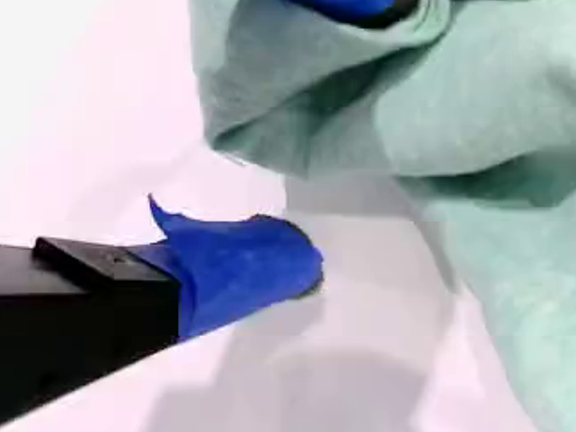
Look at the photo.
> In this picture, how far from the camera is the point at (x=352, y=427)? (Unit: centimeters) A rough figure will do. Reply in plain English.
16 cm, roughly.
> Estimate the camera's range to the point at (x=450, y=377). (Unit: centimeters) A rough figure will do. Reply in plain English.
I'd estimate 14 cm.
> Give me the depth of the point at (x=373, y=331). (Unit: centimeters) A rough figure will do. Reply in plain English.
The point at (x=373, y=331) sits about 16 cm away.
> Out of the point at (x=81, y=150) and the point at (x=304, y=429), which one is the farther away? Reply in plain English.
The more distant is the point at (x=81, y=150).
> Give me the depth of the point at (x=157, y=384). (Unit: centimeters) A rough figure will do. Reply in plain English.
About 20 cm from the camera.
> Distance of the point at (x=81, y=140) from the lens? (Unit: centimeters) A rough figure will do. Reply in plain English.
24 cm.
